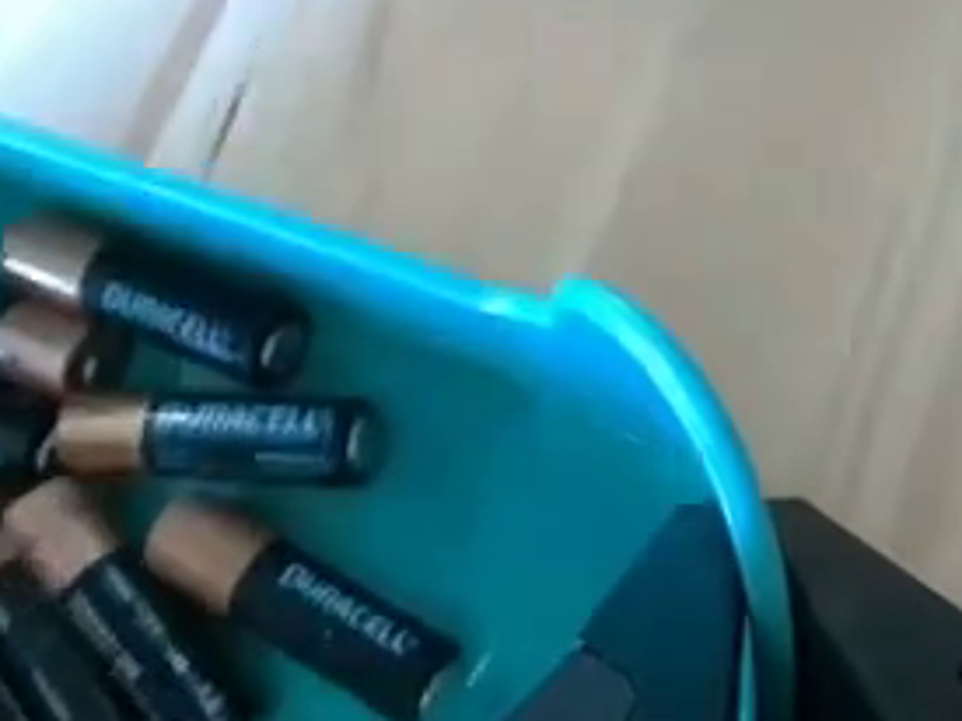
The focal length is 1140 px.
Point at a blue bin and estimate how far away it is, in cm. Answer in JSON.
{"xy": [564, 439], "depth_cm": 15.7}
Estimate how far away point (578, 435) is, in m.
0.16
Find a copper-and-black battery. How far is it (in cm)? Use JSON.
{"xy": [215, 554], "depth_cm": 16.6}
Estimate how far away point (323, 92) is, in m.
0.21
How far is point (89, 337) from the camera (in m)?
0.17
